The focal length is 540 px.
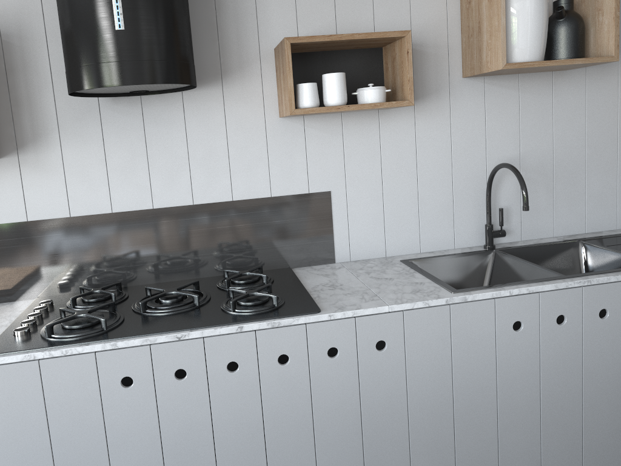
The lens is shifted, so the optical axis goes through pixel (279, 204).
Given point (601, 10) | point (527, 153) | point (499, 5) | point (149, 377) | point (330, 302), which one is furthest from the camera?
point (527, 153)

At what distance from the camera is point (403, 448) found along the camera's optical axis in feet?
5.61

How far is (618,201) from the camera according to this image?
236 centimetres

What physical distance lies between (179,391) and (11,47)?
1.33 meters

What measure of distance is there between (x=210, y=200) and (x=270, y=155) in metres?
0.29

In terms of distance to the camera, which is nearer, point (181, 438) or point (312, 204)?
point (181, 438)

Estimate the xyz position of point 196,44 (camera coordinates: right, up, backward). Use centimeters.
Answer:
(-31, 60, -200)

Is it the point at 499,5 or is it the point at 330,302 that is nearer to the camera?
the point at 330,302

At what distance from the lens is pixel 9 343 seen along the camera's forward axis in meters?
1.57

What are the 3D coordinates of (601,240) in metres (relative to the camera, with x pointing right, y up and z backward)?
(1.33, -0.15, -2.21)

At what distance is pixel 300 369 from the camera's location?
1.62 m

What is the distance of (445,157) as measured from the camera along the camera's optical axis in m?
2.21

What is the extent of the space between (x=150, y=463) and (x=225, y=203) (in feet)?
3.08

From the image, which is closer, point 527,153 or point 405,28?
point 405,28

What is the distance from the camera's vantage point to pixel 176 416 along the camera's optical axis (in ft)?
5.18

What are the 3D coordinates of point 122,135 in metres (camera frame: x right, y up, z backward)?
(-0.59, 0.26, -2.00)

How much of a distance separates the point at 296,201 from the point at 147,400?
0.93 m

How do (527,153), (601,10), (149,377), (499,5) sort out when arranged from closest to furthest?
(149,377) < (499,5) < (601,10) < (527,153)

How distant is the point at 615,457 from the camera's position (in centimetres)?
184

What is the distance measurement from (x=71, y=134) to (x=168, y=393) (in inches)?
39.8

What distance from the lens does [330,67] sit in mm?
2088

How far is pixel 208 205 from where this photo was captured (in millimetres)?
2084

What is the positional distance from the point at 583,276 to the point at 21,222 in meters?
1.98
